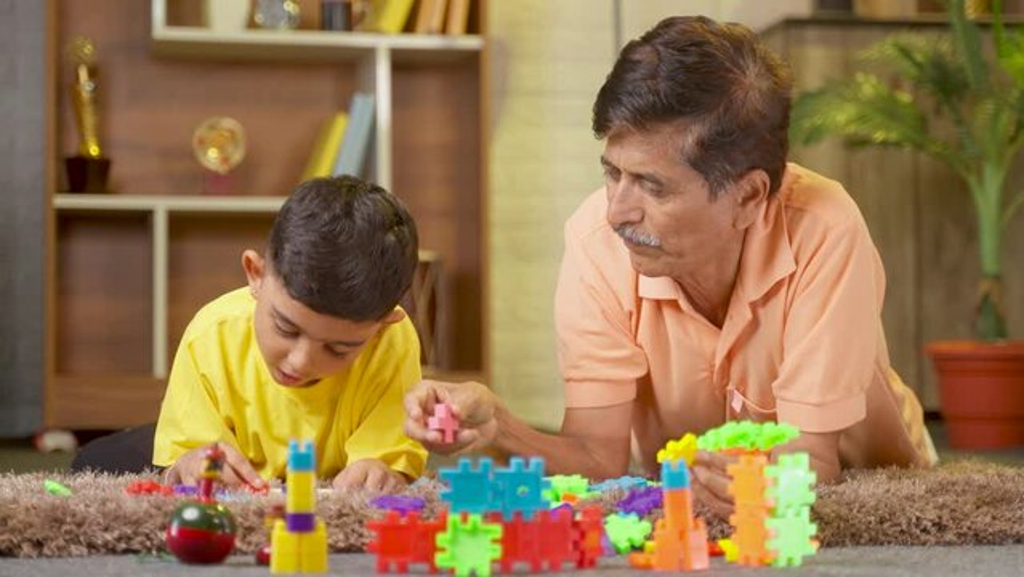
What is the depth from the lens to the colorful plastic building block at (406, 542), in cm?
207.4
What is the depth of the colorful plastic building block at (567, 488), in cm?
240.9
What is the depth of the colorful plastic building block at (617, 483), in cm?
248.7
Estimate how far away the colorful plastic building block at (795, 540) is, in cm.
213.3
